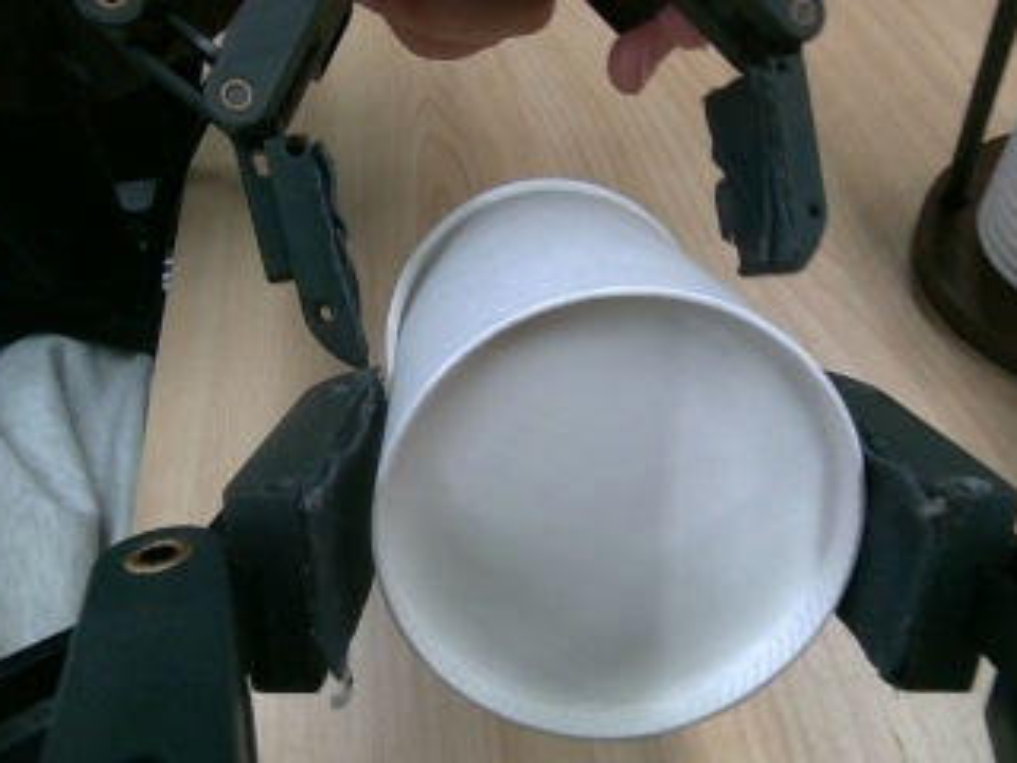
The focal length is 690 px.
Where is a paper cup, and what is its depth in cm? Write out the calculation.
Location: (621, 472)
Edges: (424, 657), (739, 303)
Apparent size = sqrt((739 - 424)^2 + (657 - 303)^2) = 474 px
True size: about 5.0 cm
Depth = focal length * true size / apparent size = 690 * 5.0 / 474 = 7.3 cm
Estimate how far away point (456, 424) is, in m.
0.07
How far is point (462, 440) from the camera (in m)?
0.07
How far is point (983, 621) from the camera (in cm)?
6.7
